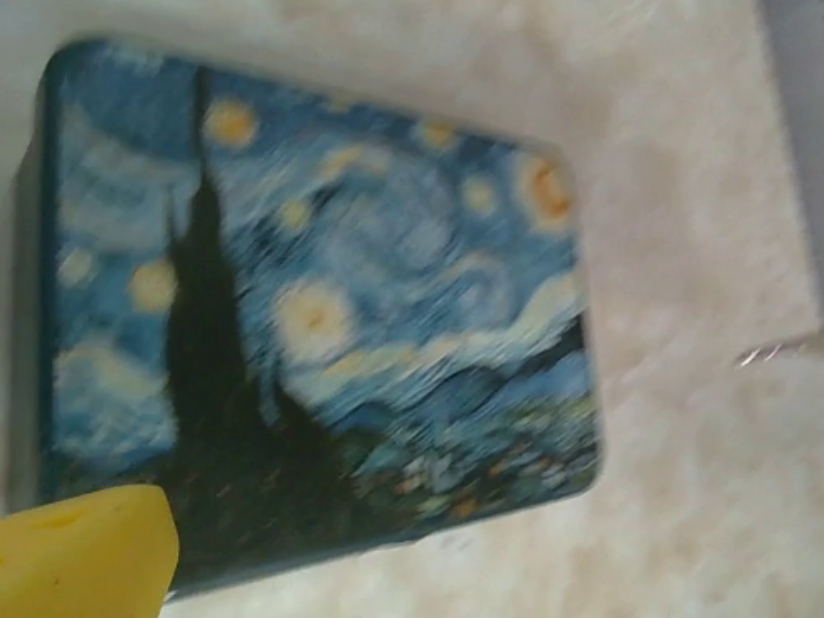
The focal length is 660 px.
the Starry Night tin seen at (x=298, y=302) left-right relation to gripper: left
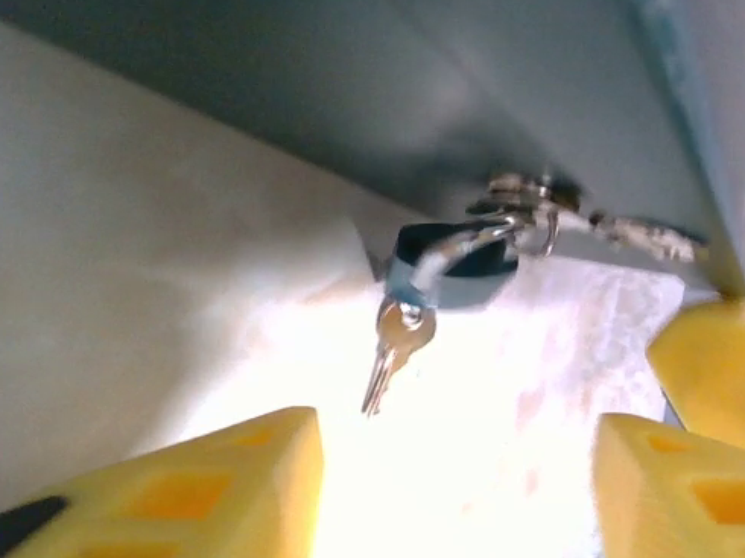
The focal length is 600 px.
the key seen at (x=406, y=327) left-right relation to gripper: left
